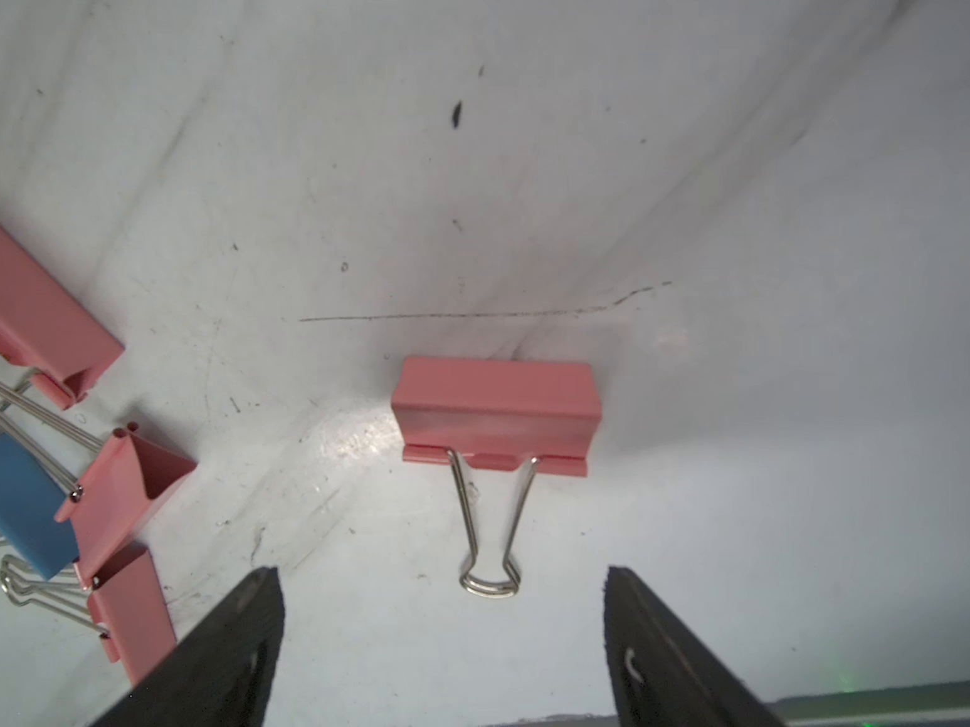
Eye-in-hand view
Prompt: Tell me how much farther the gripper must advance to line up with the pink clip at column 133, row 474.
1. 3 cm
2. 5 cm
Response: 1

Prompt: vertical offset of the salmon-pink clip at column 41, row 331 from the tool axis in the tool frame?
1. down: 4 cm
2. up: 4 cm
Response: 2

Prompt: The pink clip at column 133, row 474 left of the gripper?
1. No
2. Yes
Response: 2

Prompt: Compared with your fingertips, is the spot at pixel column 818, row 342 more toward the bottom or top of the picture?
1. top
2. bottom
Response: 1

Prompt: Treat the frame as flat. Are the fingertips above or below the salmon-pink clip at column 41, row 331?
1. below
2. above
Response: 1

